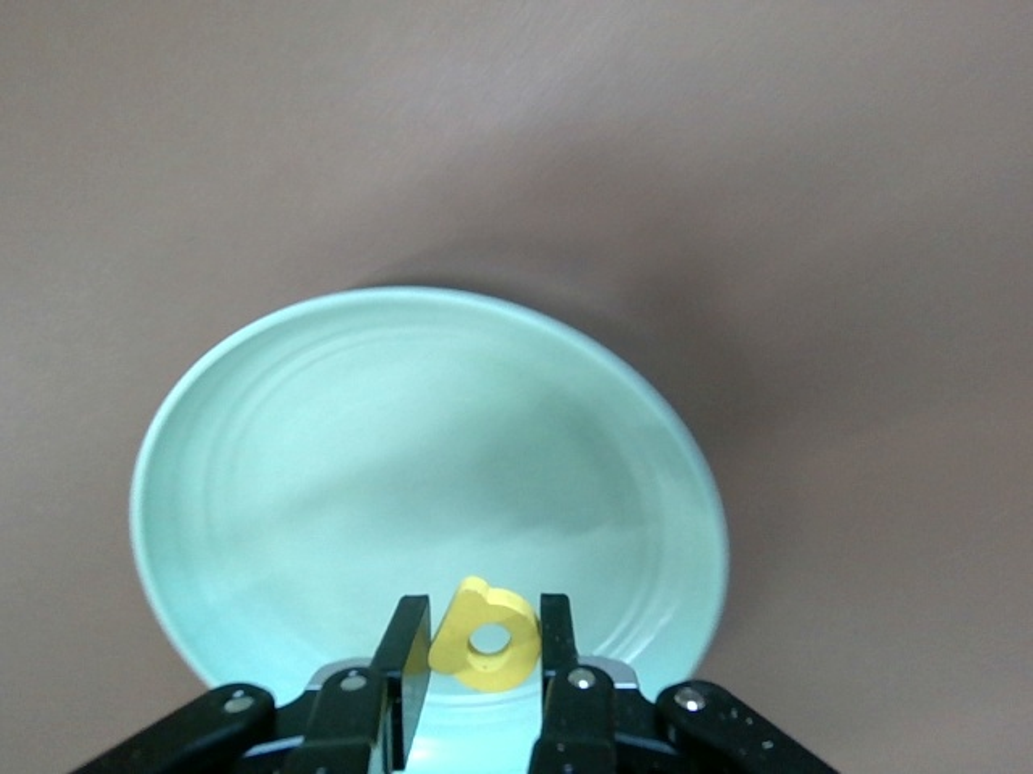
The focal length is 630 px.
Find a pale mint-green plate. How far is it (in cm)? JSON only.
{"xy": [378, 444], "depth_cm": 21.3}
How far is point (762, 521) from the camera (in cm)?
22.2
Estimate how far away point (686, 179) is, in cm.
18.3
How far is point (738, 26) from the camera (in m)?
0.168
